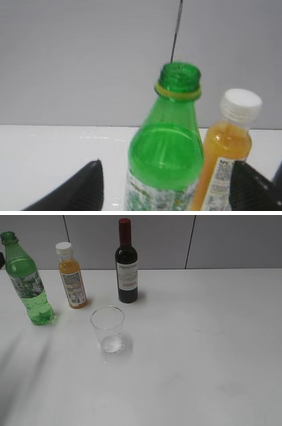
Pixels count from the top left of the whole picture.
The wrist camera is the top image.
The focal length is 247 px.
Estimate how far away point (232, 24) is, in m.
0.391
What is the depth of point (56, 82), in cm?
41.8
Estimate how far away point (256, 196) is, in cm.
9.4
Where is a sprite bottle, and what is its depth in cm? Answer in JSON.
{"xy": [165, 166], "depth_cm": 17.3}
